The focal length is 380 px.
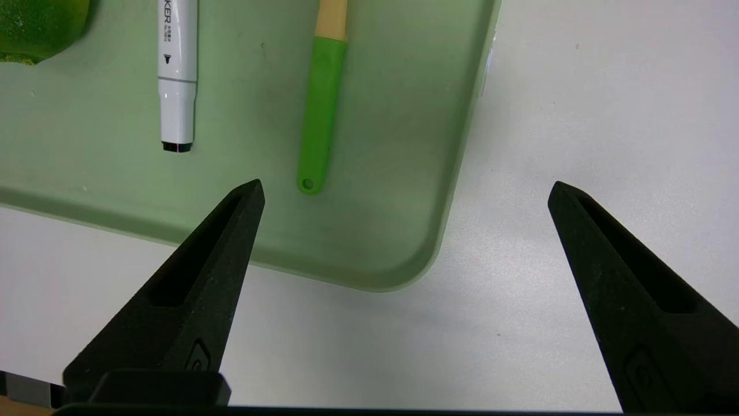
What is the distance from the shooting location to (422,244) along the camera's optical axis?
207 mm

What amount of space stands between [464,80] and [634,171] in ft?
0.32

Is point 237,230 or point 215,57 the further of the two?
point 215,57

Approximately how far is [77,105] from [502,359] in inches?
11.25

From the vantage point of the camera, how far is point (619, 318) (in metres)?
0.08

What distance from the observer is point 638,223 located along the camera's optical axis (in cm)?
19.2

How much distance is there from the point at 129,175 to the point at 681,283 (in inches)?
9.95

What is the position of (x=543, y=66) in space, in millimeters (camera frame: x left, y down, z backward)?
(-82, -69, -178)

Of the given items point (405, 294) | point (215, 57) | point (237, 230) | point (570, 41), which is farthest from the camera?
point (405, 294)

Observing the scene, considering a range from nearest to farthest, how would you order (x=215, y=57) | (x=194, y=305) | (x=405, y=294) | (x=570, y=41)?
(x=194, y=305), (x=570, y=41), (x=215, y=57), (x=405, y=294)

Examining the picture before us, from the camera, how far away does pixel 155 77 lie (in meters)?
0.20

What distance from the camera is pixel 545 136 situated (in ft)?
0.61

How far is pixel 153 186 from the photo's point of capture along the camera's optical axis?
218 millimetres

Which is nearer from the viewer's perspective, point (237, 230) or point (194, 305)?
point (194, 305)

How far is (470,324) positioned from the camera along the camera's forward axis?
8.60 inches

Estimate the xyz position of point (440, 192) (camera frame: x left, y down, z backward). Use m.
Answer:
(-0.036, -0.009, -0.198)

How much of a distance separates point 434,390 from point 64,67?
28.5cm

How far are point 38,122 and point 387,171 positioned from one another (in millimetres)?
205

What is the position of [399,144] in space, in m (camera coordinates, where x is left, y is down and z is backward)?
(-0.014, -0.034, -0.194)

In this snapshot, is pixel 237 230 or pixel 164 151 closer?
pixel 237 230

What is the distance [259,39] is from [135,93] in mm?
78

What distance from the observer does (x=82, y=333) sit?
0.842ft

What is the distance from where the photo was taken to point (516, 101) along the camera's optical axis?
0.602 ft
